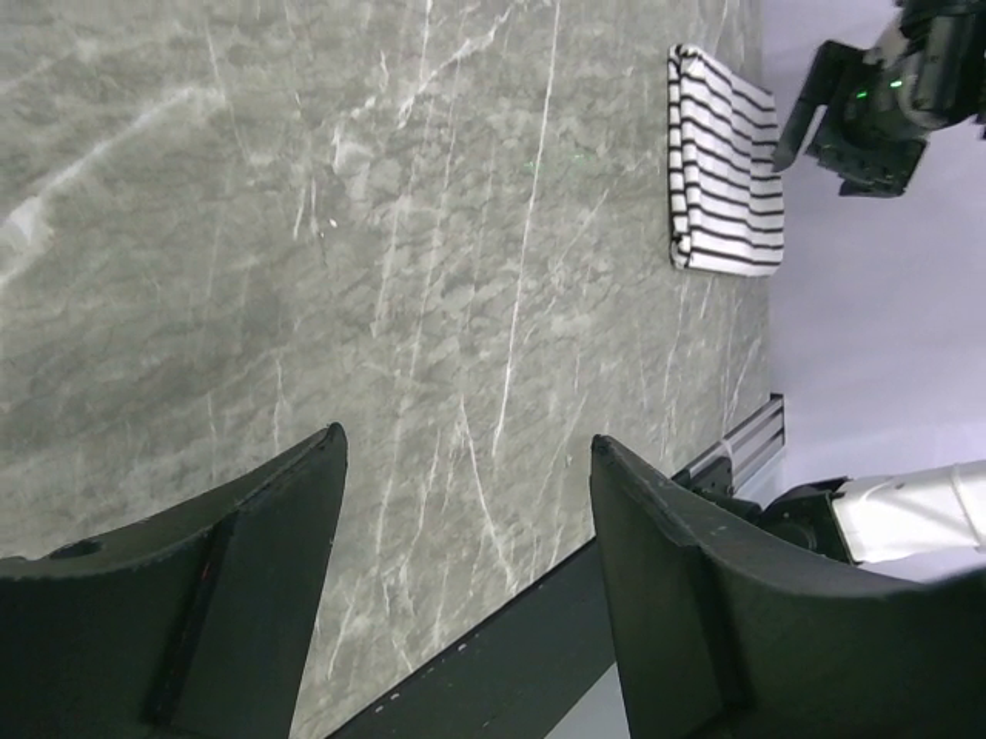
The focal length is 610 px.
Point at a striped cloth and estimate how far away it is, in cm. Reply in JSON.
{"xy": [727, 199], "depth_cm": 56.1}
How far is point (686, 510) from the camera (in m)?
0.096
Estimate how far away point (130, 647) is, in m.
0.063
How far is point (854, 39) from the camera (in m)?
0.632
